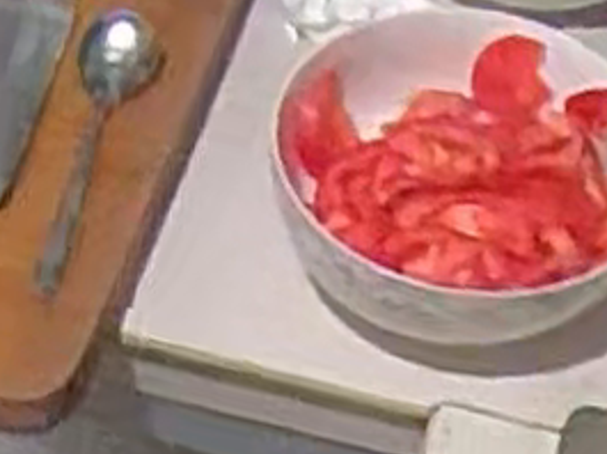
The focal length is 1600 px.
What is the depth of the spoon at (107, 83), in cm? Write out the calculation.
Opposite edges: (150, 25), (35, 278)
True span across the line of sight: about 13.6 cm
Span in pixels = sqrt((150 - 35)^2 + (278 - 25)^2) = 278 px
Distance from the camera = focal length * true span / span in pixels = 1600 * 13.6 / 278 = 78.3 cm
